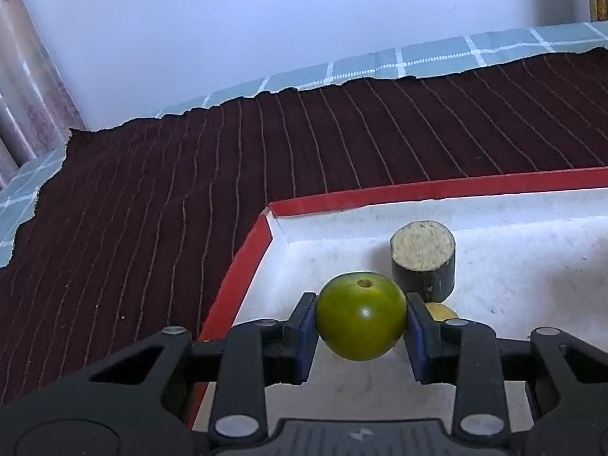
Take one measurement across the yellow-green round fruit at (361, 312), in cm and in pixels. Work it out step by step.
Physical size ≈ 2.9 cm
Opposite edges: (361, 272), (361, 360)
Apparent size = 360 - 272 = 88 px
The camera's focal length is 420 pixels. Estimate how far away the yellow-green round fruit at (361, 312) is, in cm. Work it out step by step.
Depth = focal length · physical size / apparent size = 420 · 2.9 / 88 = 13.8 cm
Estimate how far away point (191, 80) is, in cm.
84.1
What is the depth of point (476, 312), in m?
0.201
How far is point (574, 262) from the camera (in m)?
0.205
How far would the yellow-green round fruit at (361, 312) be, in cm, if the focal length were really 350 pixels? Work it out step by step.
Depth = focal length · physical size / apparent size = 350 · 2.9 / 88 = 11.5 cm
